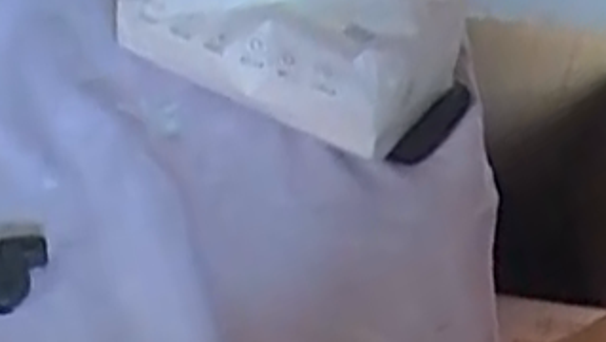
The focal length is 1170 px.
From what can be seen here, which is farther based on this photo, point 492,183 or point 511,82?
point 511,82

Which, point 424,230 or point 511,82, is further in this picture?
point 511,82

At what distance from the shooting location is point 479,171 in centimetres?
58.2

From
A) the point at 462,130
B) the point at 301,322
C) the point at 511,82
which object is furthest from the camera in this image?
the point at 511,82

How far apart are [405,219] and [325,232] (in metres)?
0.04

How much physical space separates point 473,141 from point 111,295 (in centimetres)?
21.6

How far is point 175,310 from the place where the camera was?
1.588 feet

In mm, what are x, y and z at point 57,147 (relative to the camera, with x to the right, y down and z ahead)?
(-117, -11, 555)

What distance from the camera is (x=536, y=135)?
3.609 feet

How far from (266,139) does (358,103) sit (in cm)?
5.0

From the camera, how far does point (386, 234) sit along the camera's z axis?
0.55 m

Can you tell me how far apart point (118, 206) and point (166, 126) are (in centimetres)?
7.7

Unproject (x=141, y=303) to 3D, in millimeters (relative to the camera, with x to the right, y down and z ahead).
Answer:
(-67, 55, 485)

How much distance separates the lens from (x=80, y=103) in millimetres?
594

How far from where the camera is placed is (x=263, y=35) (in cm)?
57.5

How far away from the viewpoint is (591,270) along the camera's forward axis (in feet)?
3.53

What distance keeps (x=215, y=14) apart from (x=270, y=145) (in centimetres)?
7.2

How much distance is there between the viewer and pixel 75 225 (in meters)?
0.52

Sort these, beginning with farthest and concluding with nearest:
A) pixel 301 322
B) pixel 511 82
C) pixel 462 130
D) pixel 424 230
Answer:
pixel 511 82, pixel 462 130, pixel 424 230, pixel 301 322

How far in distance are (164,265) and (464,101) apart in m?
0.21

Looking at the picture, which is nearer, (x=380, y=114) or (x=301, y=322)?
(x=301, y=322)

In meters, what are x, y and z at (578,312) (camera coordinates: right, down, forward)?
(0.189, 0.097, 0.820)

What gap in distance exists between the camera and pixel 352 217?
55.0 cm
